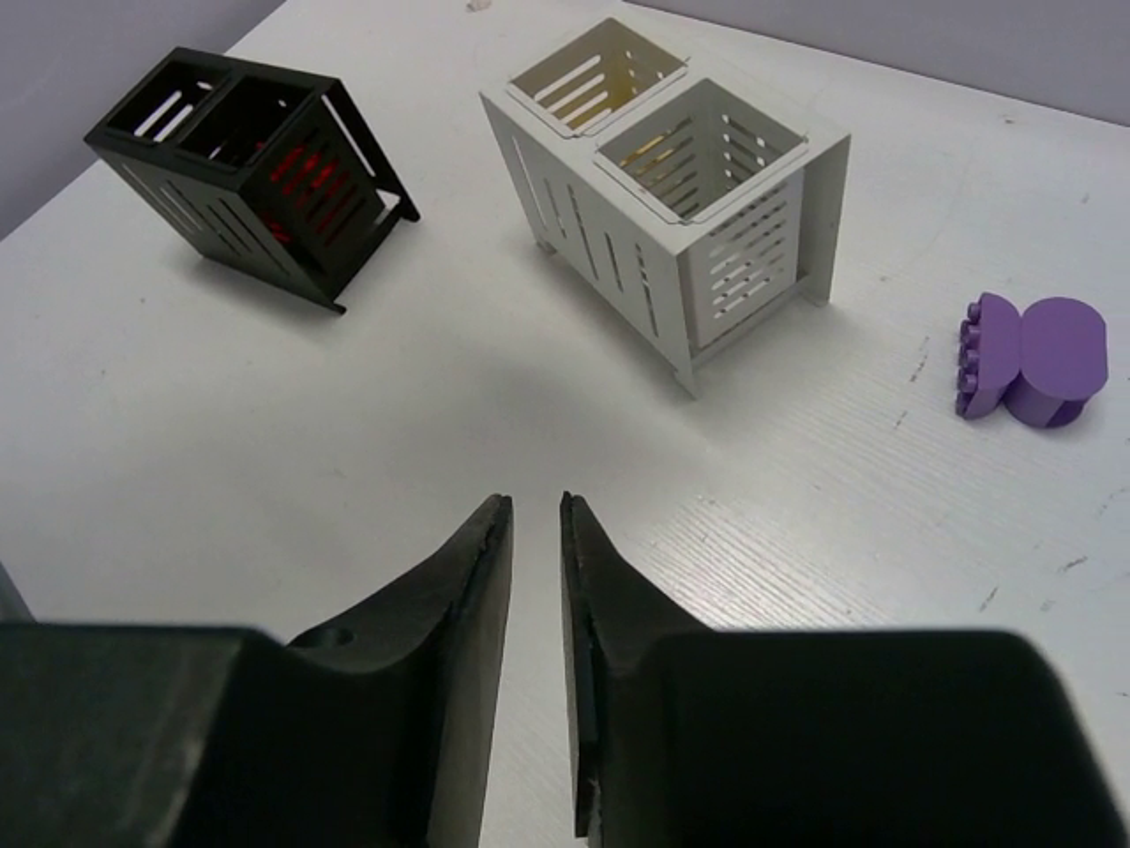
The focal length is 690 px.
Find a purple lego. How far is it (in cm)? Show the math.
Pixel: (1062, 327)
Edge pixels: (1048, 426), (1074, 301)
Apparent size = sqrt((1074 - 1048)**2 + (426 - 301)**2) = 128 px
True size ~ 6.8 cm
Depth = focal length * true size / apparent size = 690 * 6.8 / 128 = 36.7 cm
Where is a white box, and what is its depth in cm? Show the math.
Pixel: (677, 181)
Edge pixels: (552, 50), (797, 292)
Apparent size = sqrt((797 - 552)**2 + (292 - 50)**2) = 344 px
True size ~ 20.9 cm
Depth = focal length * true size / apparent size = 690 * 20.9 / 344 = 41.9 cm
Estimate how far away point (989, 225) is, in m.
0.43
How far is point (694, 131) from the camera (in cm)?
39.0
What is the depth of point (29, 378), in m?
0.60
